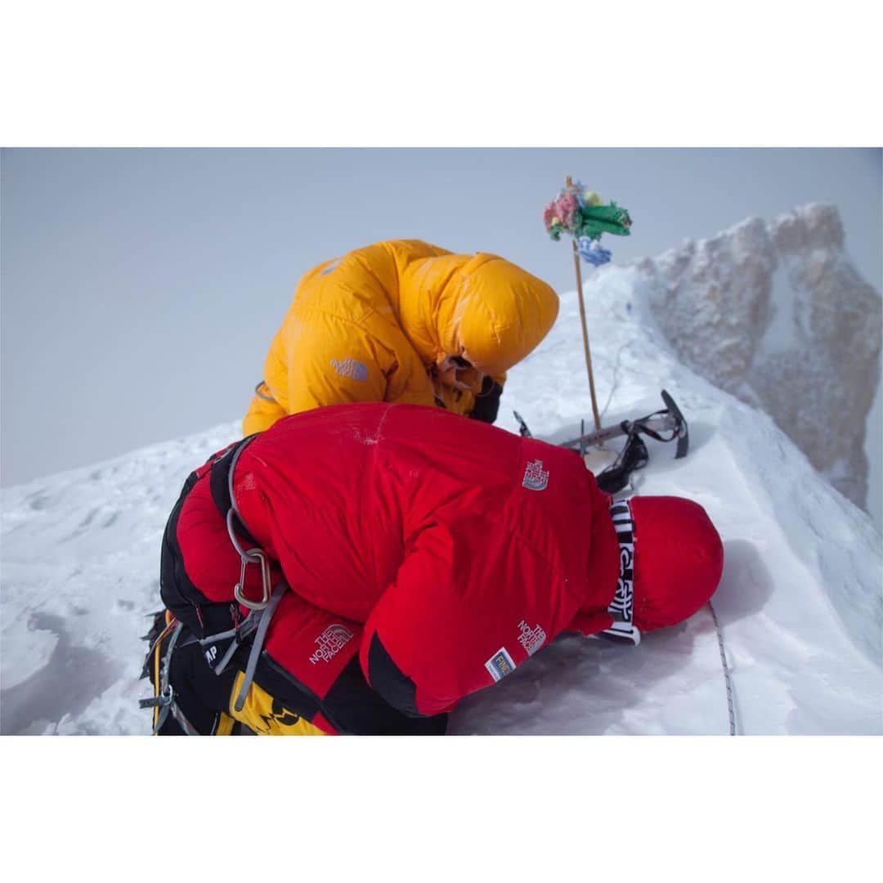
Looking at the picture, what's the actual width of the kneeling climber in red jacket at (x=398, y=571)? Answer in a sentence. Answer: Width-wise, the kneeling climber in red jacket at (x=398, y=571) comes in at 53 centimetres.
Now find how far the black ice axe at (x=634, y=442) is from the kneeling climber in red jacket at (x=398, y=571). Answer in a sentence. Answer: The distance of the kneeling climber in red jacket at (x=398, y=571) from the black ice axe at (x=634, y=442) is about 95 centimetres.
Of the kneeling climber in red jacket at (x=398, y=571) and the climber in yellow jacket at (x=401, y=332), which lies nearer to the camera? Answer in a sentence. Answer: Depth-wise, of the kneeling climber in red jacket at (x=398, y=571) and the climber in yellow jacket at (x=401, y=332), the nearer is the kneeling climber in red jacket.
